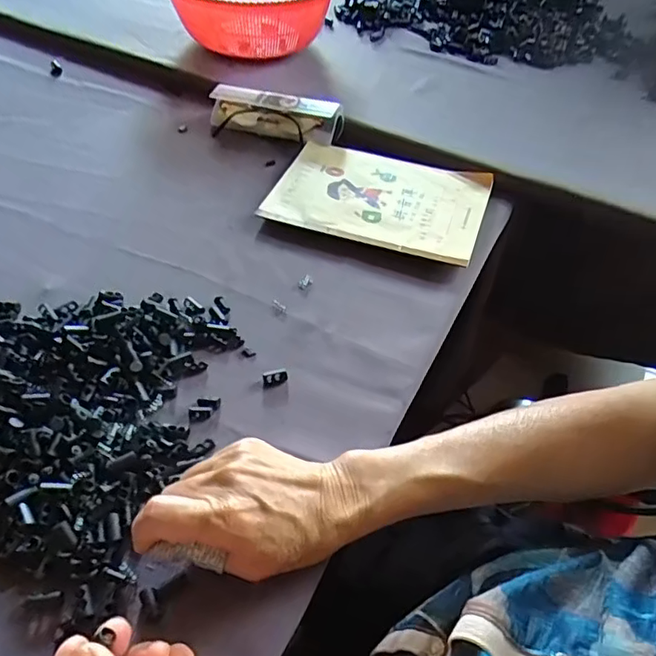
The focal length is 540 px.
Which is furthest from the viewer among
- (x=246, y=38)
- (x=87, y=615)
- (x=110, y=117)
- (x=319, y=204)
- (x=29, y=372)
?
(x=246, y=38)

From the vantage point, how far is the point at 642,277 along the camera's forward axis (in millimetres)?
561

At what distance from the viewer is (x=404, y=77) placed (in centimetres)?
78.1

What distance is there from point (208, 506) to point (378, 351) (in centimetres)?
20.3

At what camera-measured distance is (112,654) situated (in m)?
0.25

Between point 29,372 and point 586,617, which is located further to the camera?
point 29,372

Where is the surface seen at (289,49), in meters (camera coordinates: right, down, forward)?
(-0.052, -0.380, 0.767)

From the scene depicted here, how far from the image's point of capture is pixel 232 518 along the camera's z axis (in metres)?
0.28

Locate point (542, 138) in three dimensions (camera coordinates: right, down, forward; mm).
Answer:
(329, -289, 829)

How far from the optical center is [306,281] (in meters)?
0.49

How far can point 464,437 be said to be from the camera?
333 millimetres

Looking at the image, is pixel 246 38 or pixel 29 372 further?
pixel 246 38

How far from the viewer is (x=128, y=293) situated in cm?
47.0

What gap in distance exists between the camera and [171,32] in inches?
32.84

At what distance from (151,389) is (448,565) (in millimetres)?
262

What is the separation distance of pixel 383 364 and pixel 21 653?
11.39 inches

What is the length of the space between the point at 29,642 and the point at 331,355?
261mm

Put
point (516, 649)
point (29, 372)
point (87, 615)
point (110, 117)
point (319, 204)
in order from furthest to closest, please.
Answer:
point (110, 117)
point (319, 204)
point (29, 372)
point (87, 615)
point (516, 649)

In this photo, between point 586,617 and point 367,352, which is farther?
point 367,352

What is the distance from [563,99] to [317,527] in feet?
2.39

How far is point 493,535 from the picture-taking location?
41.5 centimetres

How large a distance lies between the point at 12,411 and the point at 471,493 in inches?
12.14

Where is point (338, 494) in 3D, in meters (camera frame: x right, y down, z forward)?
(0.006, 0.097, 0.311)
